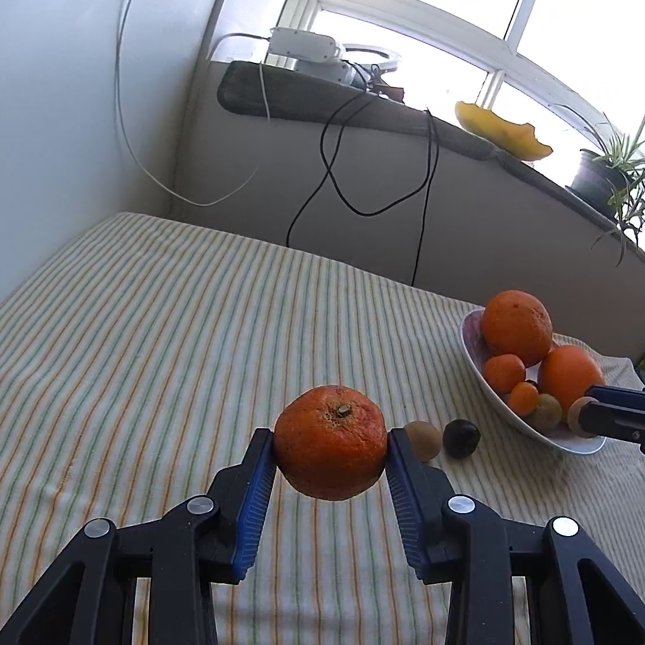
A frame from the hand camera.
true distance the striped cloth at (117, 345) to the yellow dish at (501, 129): 22.6in
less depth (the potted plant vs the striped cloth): The striped cloth
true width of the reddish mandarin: 1.4in
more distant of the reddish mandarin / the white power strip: The white power strip
